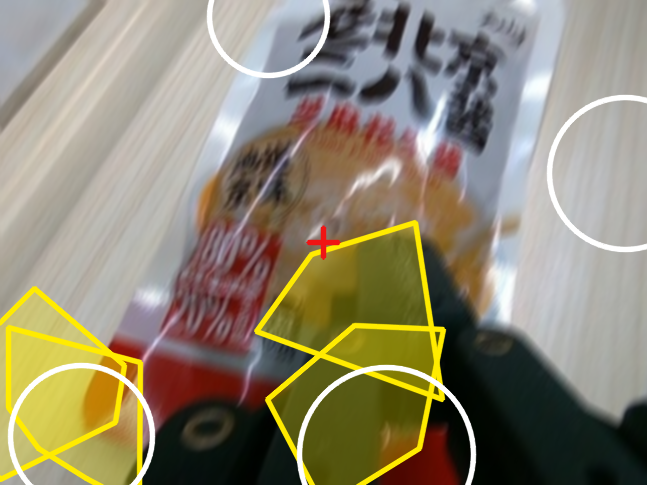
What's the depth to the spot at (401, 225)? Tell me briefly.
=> Around 0.098 meters.
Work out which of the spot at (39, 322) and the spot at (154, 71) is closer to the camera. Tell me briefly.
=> The spot at (39, 322), it seems.
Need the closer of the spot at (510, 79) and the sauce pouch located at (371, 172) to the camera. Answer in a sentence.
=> It looks like the sauce pouch located at (371, 172) is nearer.
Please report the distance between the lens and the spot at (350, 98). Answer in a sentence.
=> The spot at (350, 98) sits about 0.113 meters away.
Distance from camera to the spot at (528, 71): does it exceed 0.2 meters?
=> Nope.
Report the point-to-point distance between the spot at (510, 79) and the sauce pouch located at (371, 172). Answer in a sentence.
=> The distance is about 0.060 meters.
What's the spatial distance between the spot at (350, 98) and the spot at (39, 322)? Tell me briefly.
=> Around 0.096 meters.
